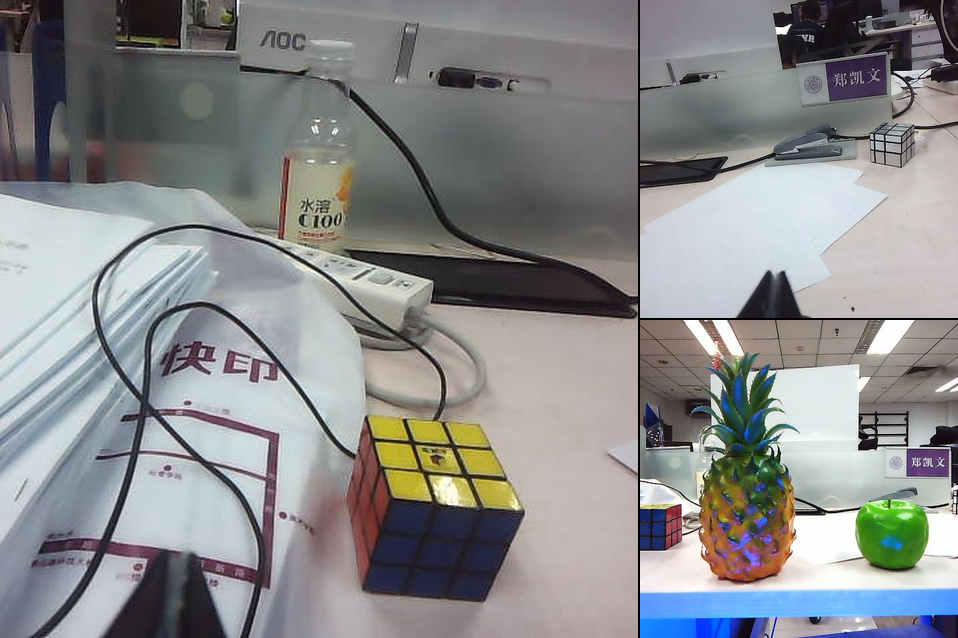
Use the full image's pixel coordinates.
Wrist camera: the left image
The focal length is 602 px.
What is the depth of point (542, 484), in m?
0.347
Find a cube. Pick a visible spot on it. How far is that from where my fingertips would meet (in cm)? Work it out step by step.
Where the fingertips would meet: at (176, 562), depth ≈ 9.5 cm
Cube: at (433, 508), depth ≈ 24.9 cm
Forward = object depth − fingertip depth = 24.9 − 9.5 = 15.4 cm
Right of the fingertips ≈ 9.1 cm
Down from the fingertips ≈ 3.9 cm
Straight-line distance = √(forward² + right² + down²) = √(15.4² + 9.1² + 3.9²) = 18.3 cm
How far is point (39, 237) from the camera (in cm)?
40.8
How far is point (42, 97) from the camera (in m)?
0.477
